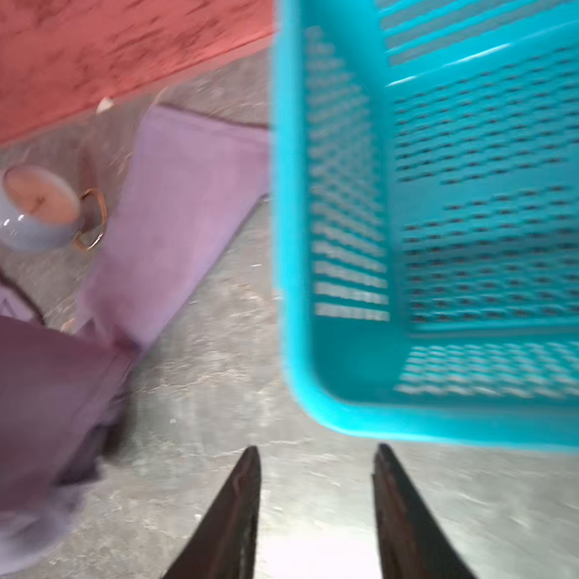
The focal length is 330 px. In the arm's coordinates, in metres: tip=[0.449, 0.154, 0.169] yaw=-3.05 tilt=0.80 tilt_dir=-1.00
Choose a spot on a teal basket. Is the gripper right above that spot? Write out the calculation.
Teal basket: pixel (528, 158)
Spot straight below the gripper: (356, 434)
Offset right in the image ≈ 0.093 m
Offset up in the image ≈ 0.152 m
Image right, in the arm's axes = (cos(yaw), sin(yaw)) = (cos(-3.05), sin(-3.05)) = (-0.996, -0.091)
Image up, in the arm's axes = (-sin(yaw), cos(yaw)) = (0.091, -0.996)
Move = offset right × image right + offset up × image up = 0.093 × (-0.996, -0.091) + 0.152 × (0.091, -0.996) = (-0.079, -0.160) m
New position = tip + move = (0.449, 0.154) + (-0.079, -0.160) = (0.370, -0.006) m
Length of the move = √((-0.079)² + (-0.160)²) = 0.178 m
Lined up (within 0.02 m)? 0.178 ≥ 0.02, so no
